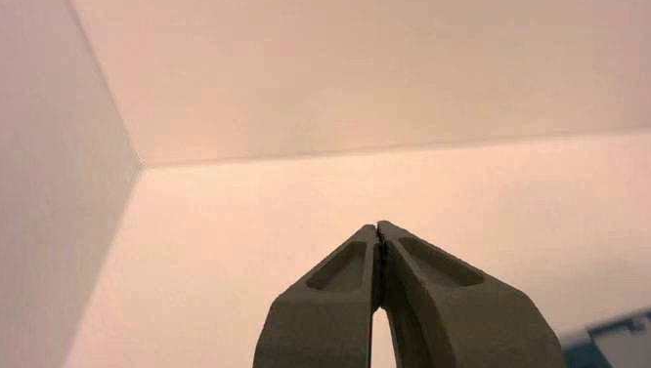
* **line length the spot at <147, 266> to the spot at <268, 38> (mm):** 335
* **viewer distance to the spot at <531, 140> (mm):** 676
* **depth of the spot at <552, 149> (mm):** 658
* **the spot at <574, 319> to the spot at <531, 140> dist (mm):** 313
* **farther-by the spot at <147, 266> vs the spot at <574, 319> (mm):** 88
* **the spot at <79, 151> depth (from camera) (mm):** 538
